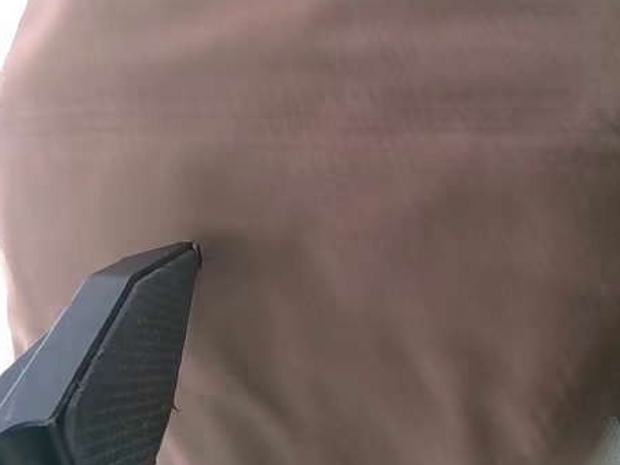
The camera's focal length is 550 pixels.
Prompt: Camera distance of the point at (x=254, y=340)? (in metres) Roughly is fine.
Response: About 0.10 m

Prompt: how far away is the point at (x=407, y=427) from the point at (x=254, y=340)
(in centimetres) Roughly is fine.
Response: About 3 cm

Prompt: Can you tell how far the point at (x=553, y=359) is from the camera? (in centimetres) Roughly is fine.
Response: About 7 cm

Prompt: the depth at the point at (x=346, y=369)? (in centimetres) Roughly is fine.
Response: About 9 cm

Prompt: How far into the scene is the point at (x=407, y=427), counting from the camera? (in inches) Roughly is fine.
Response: About 3 in

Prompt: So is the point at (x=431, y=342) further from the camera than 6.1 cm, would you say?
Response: Yes

